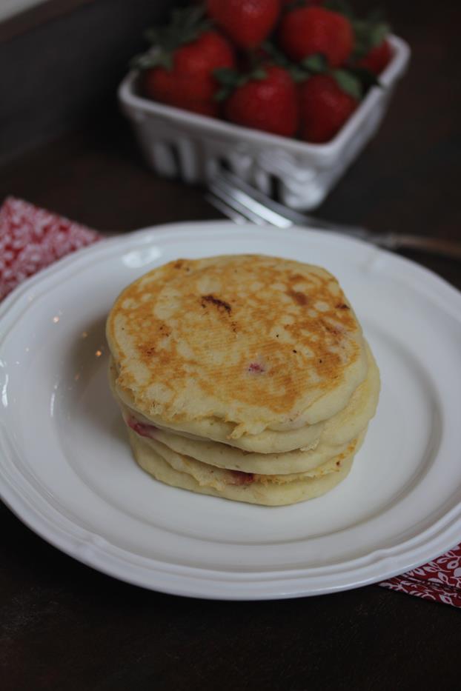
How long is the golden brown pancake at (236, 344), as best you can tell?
about 9 centimeters
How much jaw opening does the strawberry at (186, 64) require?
about 5 centimeters
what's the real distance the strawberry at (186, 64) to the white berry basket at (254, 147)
about 5 centimeters
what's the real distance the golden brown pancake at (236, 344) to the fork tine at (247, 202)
about 16 centimeters
